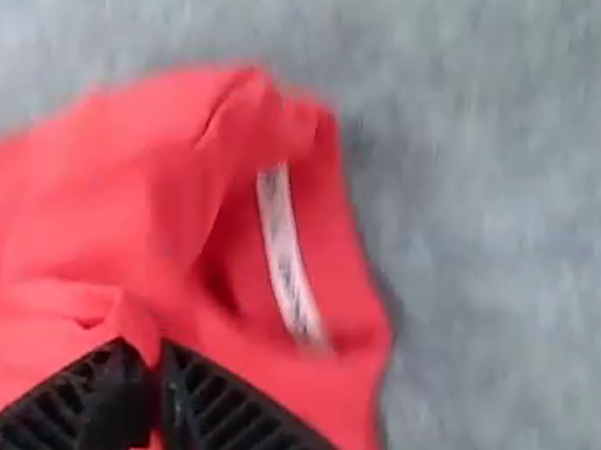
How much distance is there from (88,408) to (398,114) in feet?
0.528

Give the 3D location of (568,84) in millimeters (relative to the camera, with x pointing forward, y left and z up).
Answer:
(238, -75, 40)

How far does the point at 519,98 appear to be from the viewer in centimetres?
24.0

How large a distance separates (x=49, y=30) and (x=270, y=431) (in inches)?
7.69

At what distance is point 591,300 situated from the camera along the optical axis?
240mm

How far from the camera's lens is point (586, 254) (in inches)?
9.43

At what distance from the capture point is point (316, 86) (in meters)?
0.248

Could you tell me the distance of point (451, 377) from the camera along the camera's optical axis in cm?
24.8

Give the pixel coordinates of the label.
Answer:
[286, 251]

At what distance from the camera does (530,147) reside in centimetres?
24.1

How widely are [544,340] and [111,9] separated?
16.9 centimetres

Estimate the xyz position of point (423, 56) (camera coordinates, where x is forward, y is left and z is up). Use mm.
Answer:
(243, -36, 50)

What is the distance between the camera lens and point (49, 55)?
260 mm

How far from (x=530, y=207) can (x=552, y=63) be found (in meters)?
0.041

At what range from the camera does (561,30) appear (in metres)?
0.237
